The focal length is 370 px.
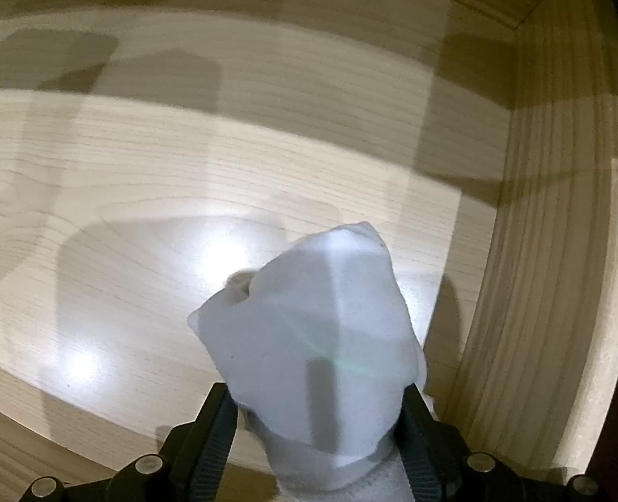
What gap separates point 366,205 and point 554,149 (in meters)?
0.071

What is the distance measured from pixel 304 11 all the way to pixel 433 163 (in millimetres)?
88

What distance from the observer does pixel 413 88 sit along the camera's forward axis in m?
0.140

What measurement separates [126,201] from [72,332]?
0.054 meters

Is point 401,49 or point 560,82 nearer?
point 560,82

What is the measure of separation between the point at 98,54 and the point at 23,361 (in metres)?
0.136

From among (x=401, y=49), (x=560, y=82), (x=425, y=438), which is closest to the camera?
(x=425, y=438)

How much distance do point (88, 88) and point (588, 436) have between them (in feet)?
0.682

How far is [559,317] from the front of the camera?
0.267 ft

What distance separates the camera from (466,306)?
0.131 metres

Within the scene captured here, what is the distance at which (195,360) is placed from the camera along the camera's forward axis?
122mm

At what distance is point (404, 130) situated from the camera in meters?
0.137

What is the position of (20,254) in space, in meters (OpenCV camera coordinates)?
(-0.118, -0.003, 0.120)

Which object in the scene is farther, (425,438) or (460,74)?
(460,74)

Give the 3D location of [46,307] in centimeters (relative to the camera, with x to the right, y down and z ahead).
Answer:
(-10.3, 1.9, 11.9)

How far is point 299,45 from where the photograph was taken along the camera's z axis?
13.8 cm

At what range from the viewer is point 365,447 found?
0.086 metres

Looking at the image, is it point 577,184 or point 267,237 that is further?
point 267,237

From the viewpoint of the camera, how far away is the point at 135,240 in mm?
125

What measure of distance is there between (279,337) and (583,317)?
0.250 feet

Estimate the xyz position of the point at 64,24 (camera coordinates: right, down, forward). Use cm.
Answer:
(-12.1, -11.9, 13.3)

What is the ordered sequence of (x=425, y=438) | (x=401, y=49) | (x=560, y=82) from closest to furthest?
(x=425, y=438) < (x=560, y=82) < (x=401, y=49)

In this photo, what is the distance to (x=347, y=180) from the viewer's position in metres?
0.133
